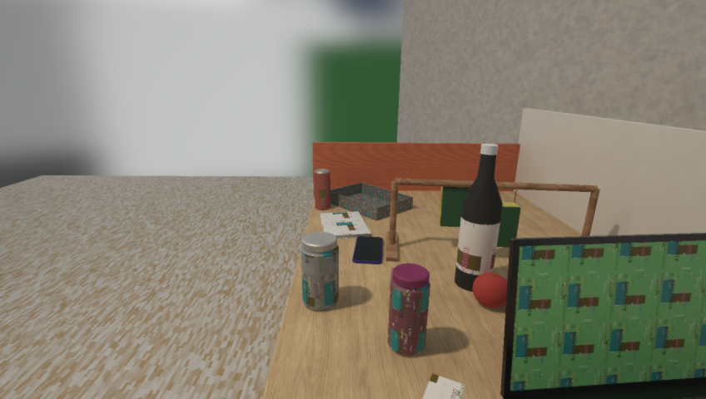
How much distance separates the camera from the tray located at [370, 198] (centimeters)? Answer in JSON.
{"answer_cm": 136.2}

i need the depth for the bottle located at [479, 223]
[centimeters] Answer in JSON.
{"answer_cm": 71.1}

Pick the nearer of the book located at [345, 224] and the surface at [644, 356]. Answer in JSON.
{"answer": "surface at [644, 356]"}

depth check: the jar located at [408, 308] vs the surface at [456, 162], which is farther
Answer in JSON.
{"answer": "surface at [456, 162]"}

Which is nearer to the camera, would you say: the surface at [665, 365] or the surface at [544, 198]? Answer in JSON.
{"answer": "surface at [665, 365]"}

Work out how far the surface at [628, 273] is from the camera's viewpoint. [centimeters] Answer in JSON.
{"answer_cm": 47.7}

